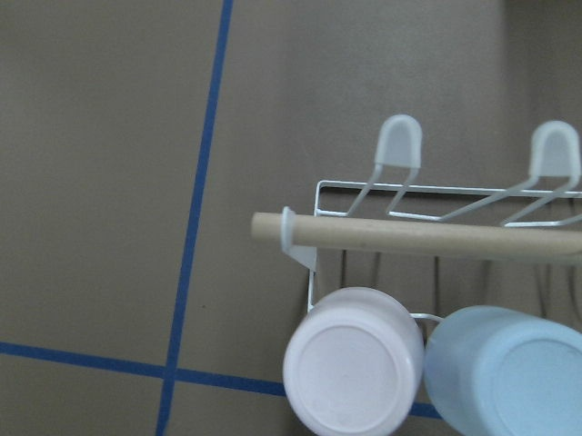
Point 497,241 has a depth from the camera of 6.5 in.
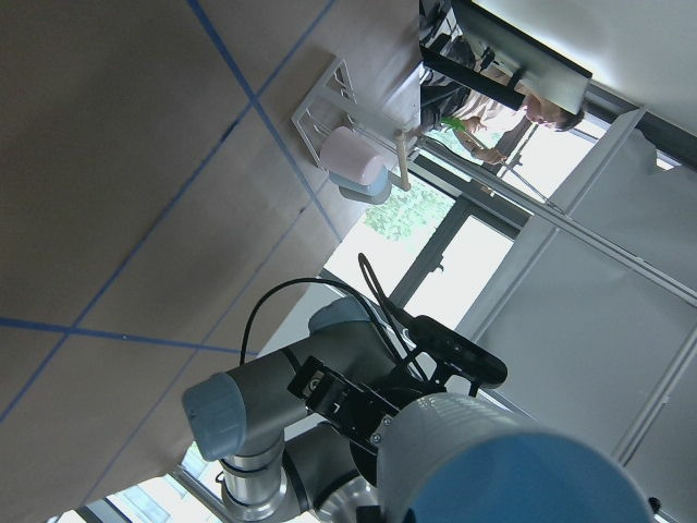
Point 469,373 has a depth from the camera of 15.9 in.
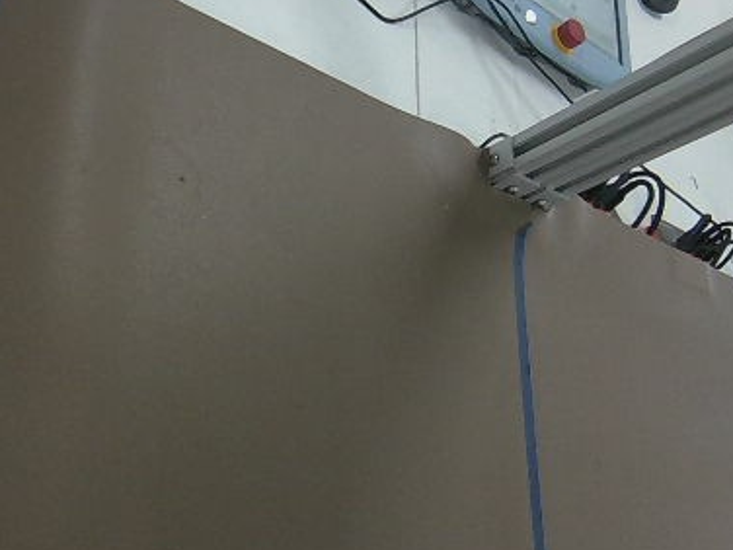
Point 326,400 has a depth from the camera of 19.9 in.
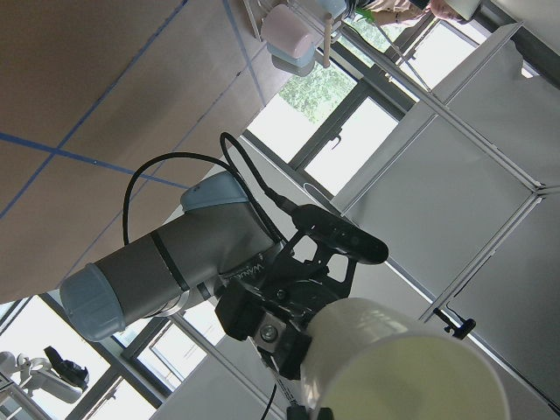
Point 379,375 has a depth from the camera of 8.5 in.
